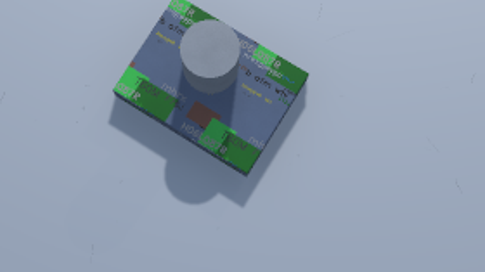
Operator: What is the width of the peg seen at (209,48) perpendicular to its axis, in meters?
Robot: 0.04 meters
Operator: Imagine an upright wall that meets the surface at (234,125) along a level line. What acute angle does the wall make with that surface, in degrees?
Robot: 90°
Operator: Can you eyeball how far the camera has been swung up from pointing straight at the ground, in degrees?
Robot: 9°
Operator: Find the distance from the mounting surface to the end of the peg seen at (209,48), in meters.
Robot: 0.05 meters
